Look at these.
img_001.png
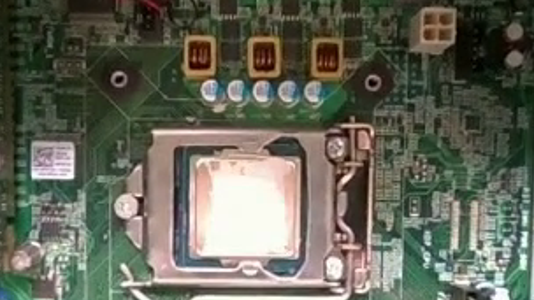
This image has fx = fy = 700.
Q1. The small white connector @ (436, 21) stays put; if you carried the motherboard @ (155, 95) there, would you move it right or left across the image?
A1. right

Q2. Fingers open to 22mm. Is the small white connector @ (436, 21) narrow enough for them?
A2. yes

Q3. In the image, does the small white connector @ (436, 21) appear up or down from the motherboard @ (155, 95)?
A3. up

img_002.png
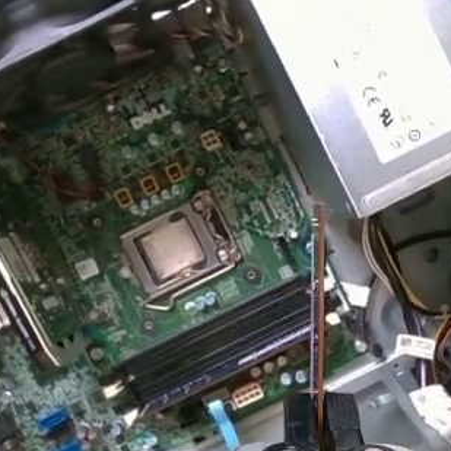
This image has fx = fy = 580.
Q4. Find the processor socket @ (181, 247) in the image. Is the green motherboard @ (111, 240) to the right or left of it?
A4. left

